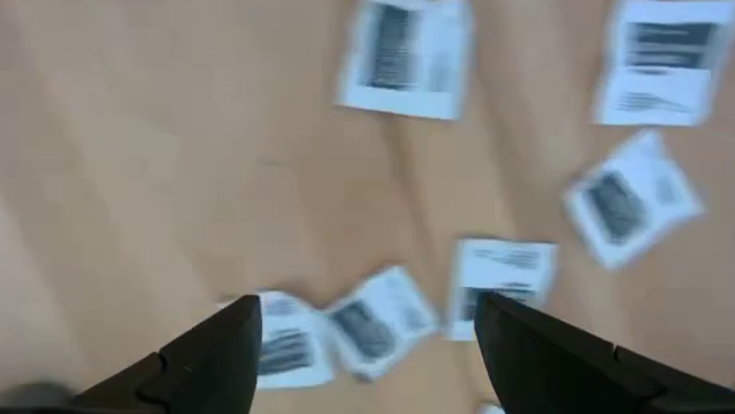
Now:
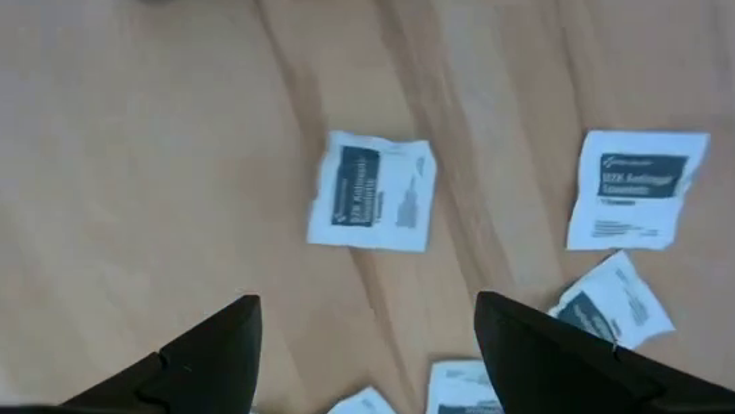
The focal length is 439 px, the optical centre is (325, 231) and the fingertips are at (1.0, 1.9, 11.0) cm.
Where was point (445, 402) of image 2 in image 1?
[471, 285]
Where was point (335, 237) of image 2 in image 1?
[367, 99]
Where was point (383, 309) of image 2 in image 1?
[410, 179]
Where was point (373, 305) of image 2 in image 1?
[400, 175]
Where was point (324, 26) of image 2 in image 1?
out of view
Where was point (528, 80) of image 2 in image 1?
out of view
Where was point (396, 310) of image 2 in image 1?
[424, 180]
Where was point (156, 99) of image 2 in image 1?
out of view
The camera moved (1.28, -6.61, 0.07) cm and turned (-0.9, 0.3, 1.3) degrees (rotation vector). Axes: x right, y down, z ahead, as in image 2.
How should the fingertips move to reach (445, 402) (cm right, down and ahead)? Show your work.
Match in image 1: (471, 285)
Lens distortion: small
Corrected for the turn = (471, 285) rotated by (0.9, -0.3, -1.3) degrees = (469, 275)
Parallax in y = 275 - 402 = -127 px
Pixels from centre = 275 - 231 = 44 px
Depth = (focal length · move down - pixels from centre · move ahead) / parallax = (439 · (-6.61) - 44 · 0.07) / (-127) = (-2901.79 - 3.08) / (-127) = -2904.87 / (-127) = 22.9 cm
Right of the camera = (x - centre x) · depth / focal length = (445 - 325) · 22.9 / 439 = 6.3 cm
Down from the camera = (y - centre y) · depth / focal length = (402 - 231) · 22.9 / 439 = 8.9 cm
Offset = (right, down, depth) - fingertips = (6.3, 8.9, 22.9) - (1.0, 1.9, 11.0) = (5.3, 7.0, 11.9) cm
If I closed now, would that point be between the fingertips? no
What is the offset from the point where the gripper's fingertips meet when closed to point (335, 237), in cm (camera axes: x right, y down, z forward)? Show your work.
Match in image 1: (367, 99)
Lens distortion: small
Corrected for the turn = (367, 99) rotated by (0.9, -0.3, -1.3) degrees = (362, 91)
Parallax in y = 91 - 237 = -146 px
Pixels from centre = 91 - 231 = -140 px
Depth = (focal length · move down - pixels from centre · move ahead) / parallax = (439 · (-6.61) - (-140) · 0.07) / (-146) = (-2901.79 - (-9.8)) / (-146) = -2891.99 / (-146) = 19.8 cm
Right of the camera = (x - centre x) · depth / focal length = (335 - 325) · 19.8 / 439 = 0.5 cm
Down from the camera = (y - centre y) · depth / focal length = (237 - 231) · 19.8 / 439 = 0.3 cm
Offset = (right, down, depth) - fingertips = (0.5, 0.3, 19.8) - (1.0, 1.9, 11.0) = (-0.5, -1.6, 8.8) cm
If I closed now, would that point be between the fingertips? no
